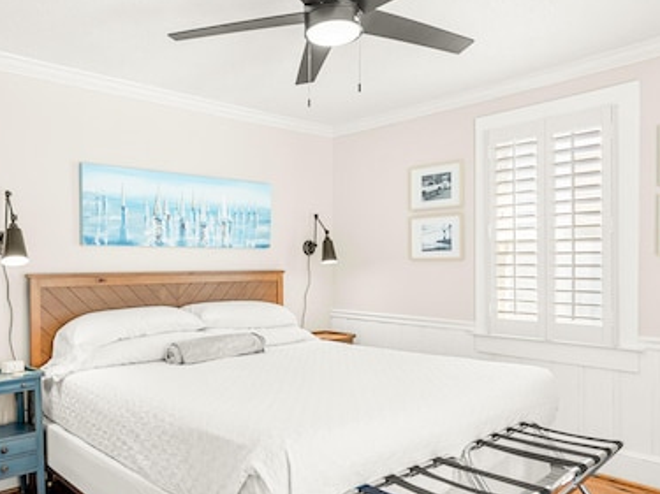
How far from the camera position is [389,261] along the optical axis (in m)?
4.67

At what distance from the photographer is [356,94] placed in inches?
163

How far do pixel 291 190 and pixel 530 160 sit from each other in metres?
1.85

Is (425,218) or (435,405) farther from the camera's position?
(425,218)

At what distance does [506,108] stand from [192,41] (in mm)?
2163

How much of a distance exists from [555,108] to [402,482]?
2.80 meters

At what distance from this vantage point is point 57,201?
10.9ft

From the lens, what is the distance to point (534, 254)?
3821 millimetres

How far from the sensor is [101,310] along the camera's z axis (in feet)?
11.2

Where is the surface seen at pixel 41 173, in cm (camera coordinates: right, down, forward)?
(-173, -44, 323)

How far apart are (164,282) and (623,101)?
3.02 metres

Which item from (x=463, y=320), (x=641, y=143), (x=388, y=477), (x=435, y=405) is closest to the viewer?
(x=388, y=477)

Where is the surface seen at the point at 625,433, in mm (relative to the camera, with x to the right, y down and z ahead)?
(1708, 1097, 3513)

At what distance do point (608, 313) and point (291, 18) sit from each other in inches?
101

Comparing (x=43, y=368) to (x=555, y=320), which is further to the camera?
(x=555, y=320)

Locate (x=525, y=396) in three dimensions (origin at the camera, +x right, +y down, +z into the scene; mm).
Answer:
(886, 692, 2715)

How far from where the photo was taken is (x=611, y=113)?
3.56 meters

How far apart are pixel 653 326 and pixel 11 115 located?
386 centimetres

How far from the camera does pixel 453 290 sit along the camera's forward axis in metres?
4.26

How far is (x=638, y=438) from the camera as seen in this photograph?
347cm

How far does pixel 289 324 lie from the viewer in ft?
13.4

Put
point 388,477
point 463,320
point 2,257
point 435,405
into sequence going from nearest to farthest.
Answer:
1. point 388,477
2. point 435,405
3. point 2,257
4. point 463,320

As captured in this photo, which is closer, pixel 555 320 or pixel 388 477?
pixel 388 477
